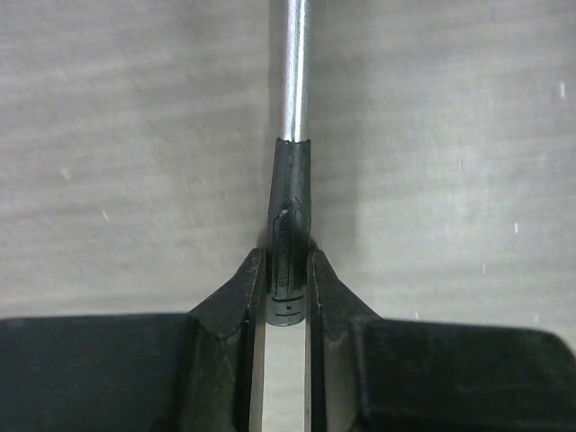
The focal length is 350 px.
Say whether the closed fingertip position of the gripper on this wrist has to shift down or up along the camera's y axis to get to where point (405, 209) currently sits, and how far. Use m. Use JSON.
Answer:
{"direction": "up", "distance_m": 0.020}

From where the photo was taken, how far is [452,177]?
0.444ft

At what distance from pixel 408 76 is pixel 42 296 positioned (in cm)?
18.5

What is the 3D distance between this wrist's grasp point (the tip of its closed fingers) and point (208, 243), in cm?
3.2

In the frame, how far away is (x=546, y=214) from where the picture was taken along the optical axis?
0.139m

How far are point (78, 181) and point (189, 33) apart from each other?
0.074m

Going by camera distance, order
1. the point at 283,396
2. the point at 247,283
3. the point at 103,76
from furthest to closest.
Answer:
the point at 283,396
the point at 103,76
the point at 247,283

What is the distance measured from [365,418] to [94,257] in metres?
0.154

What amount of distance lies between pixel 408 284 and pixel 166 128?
119 mm

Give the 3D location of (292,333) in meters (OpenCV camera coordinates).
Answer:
(0.002, 0.055, 0.167)

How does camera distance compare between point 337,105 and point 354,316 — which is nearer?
point 354,316

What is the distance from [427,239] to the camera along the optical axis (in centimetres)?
14.6

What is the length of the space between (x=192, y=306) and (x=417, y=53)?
139mm

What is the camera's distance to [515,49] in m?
0.118

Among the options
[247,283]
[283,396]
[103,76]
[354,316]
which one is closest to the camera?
[354,316]

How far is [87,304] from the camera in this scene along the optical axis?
0.166m

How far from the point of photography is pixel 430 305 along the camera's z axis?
6.21 inches

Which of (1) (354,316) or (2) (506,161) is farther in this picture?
(2) (506,161)

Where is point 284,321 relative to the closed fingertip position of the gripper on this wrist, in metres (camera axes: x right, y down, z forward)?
(0.001, 0.026, -0.003)

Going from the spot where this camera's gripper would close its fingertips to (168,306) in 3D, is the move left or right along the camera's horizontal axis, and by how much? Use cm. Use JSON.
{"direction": "left", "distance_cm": 5.4}

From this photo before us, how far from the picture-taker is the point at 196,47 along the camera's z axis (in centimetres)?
12.2

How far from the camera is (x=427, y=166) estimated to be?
0.134 meters

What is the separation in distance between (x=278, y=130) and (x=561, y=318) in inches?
5.95

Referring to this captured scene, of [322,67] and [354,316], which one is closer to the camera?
[354,316]

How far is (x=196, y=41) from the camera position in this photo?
0.397 feet

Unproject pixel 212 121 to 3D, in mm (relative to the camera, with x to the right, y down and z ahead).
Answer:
(-28, -36, 131)

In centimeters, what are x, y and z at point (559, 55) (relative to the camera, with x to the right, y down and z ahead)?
(9.2, -5.5, 11.8)
